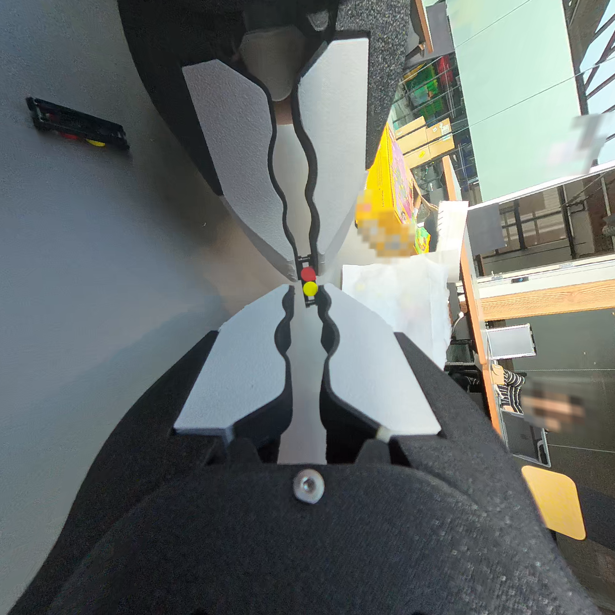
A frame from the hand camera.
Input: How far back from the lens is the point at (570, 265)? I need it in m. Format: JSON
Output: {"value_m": 2.858}
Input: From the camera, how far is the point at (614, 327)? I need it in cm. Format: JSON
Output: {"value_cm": 270.6}
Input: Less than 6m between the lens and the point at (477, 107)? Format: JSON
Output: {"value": true}
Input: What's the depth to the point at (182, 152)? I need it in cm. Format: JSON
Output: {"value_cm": 13.5}
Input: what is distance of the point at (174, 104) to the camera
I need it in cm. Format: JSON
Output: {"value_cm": 9.1}
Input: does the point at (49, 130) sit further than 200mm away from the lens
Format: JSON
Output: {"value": false}
